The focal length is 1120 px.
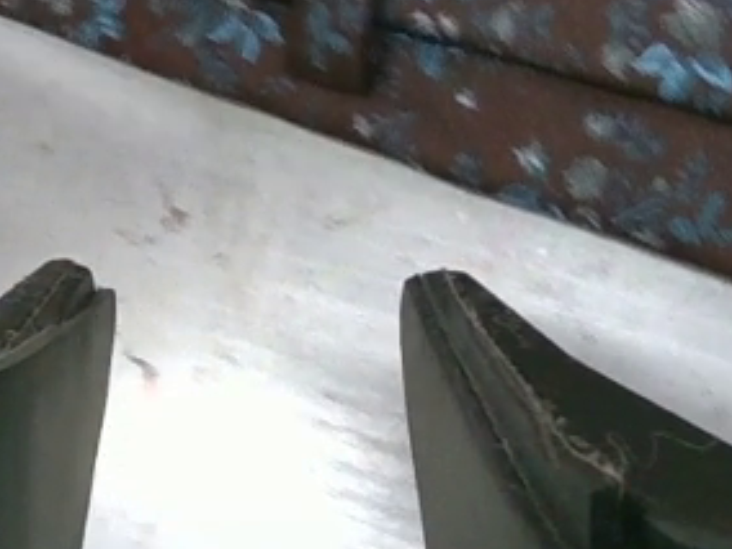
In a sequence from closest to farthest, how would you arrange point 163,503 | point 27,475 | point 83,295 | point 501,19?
point 27,475, point 83,295, point 501,19, point 163,503

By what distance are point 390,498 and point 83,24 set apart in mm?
104

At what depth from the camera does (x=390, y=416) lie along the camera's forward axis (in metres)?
0.20

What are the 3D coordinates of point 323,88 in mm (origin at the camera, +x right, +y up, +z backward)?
(-7, 32, -189)

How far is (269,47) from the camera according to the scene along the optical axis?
19.1 cm

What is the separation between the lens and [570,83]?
178mm

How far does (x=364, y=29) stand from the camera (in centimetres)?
18.2

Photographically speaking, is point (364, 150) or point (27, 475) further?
point (364, 150)

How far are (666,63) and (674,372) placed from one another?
48mm

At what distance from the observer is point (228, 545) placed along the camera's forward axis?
20.9 cm

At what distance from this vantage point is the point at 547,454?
0.09 metres

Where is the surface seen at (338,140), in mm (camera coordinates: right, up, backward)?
(-5, 24, -199)

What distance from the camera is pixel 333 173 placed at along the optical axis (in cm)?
20.0

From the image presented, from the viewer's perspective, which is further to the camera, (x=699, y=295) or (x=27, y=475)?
(x=699, y=295)

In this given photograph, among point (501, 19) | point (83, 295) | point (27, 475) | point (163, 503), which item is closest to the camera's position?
point (27, 475)

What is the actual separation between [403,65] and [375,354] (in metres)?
0.05

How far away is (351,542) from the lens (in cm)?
20.1

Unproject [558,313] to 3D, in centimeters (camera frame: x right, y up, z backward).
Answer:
(3.1, -0.6, -18.7)

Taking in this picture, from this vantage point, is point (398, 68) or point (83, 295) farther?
point (398, 68)

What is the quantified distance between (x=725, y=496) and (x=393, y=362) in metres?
0.12

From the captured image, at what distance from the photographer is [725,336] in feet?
0.59

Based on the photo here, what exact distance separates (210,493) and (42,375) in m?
0.10
